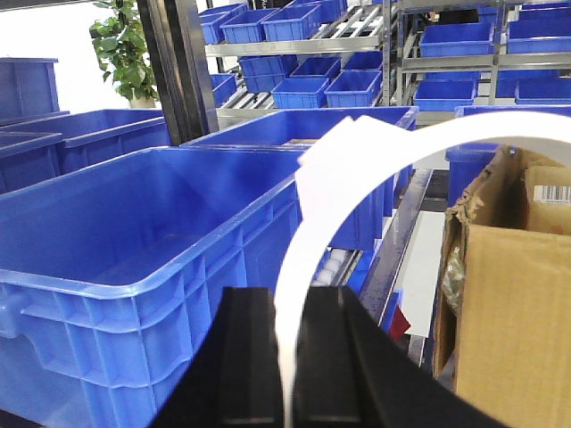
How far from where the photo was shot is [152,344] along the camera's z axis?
306 millimetres

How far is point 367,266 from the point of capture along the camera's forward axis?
65.4 centimetres

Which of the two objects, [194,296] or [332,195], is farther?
[194,296]

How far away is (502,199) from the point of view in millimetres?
452

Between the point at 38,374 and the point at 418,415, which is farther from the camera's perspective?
the point at 38,374

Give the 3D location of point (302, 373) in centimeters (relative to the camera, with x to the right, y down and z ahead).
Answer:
(0.3, 3.3, 8.4)

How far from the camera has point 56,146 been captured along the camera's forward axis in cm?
76.1

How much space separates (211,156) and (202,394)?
1.998 ft

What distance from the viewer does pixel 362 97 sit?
7.081ft

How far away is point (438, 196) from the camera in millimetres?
952

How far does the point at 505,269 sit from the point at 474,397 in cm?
10.6

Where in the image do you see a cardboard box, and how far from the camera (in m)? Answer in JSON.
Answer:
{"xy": [509, 312], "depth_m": 0.297}

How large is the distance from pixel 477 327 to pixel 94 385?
27.6cm

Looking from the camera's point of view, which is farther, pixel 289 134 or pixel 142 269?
pixel 289 134

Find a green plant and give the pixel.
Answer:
(125, 45)

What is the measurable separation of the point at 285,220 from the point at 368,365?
0.418m

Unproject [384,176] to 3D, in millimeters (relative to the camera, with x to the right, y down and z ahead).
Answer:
(23, -5, 103)

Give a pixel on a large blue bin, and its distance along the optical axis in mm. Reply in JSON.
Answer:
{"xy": [134, 295], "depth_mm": 280}

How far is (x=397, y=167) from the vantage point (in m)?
0.104

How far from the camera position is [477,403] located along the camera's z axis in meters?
0.327

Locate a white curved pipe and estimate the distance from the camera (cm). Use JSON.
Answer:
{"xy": [303, 241], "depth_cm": 10.7}
